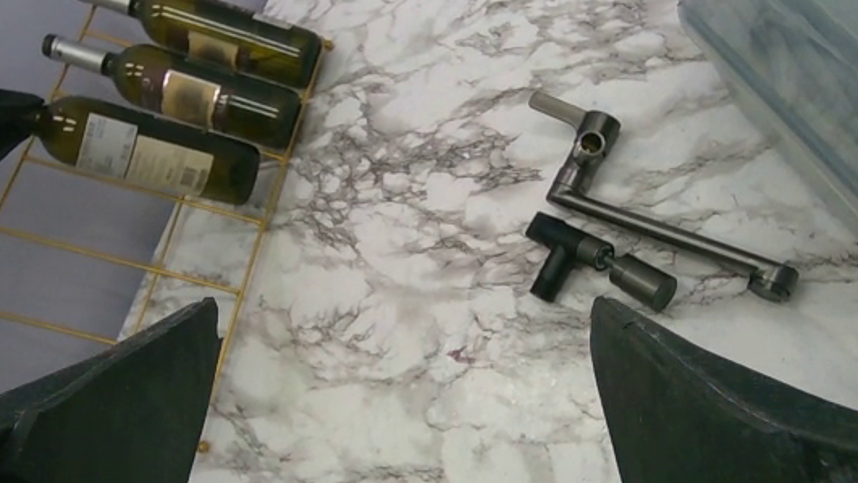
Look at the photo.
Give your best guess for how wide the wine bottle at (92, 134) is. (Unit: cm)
Close to 8cm.
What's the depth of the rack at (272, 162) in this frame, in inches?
Close to 31in.
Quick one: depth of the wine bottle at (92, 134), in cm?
It's 64cm away.
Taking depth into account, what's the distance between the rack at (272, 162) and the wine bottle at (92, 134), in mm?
About 211mm.
